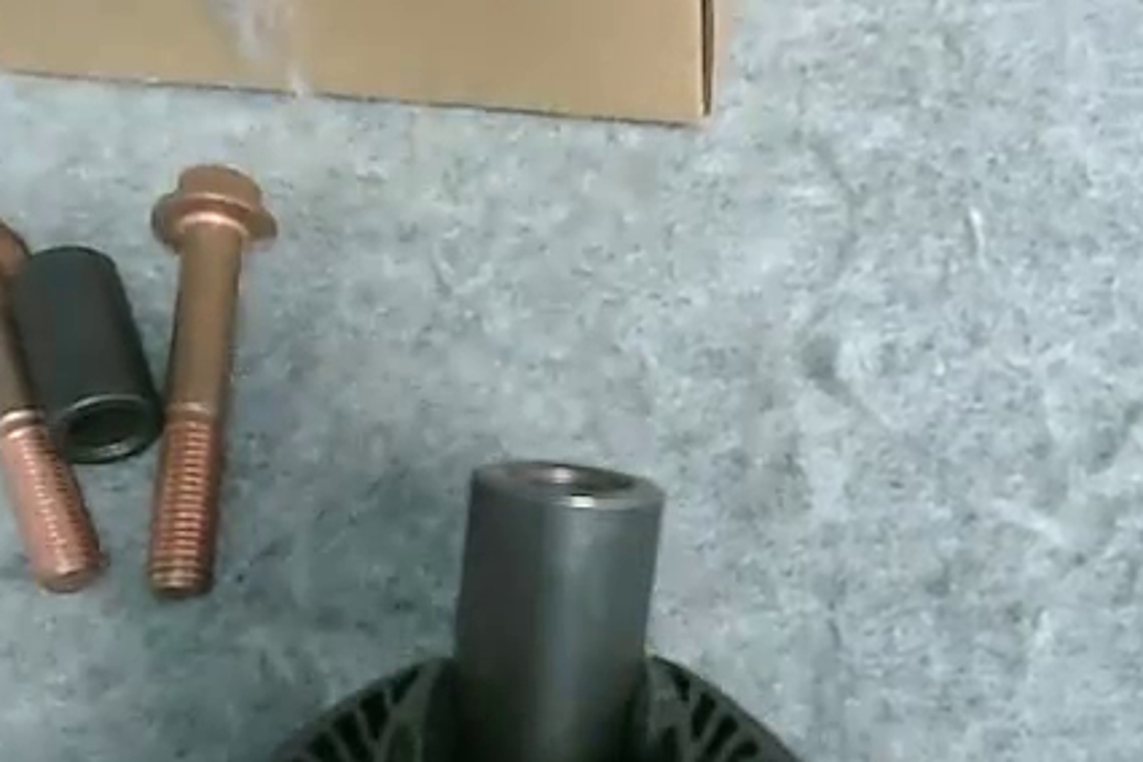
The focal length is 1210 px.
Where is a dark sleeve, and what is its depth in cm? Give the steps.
Pixel: (559, 586)
Endpoints: (454, 650), (640, 673)
Size in pixels = √((640 − 454)² + (673 − 650)²) = 187 px
Physical size ≈ 1.8 cm
Depth = focal length × physical size ÷ size in pixels = 1210 × 1.8 ÷ 187 = 11.6 cm
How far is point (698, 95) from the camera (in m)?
0.21
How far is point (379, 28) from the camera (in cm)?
20.7
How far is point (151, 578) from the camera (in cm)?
18.5
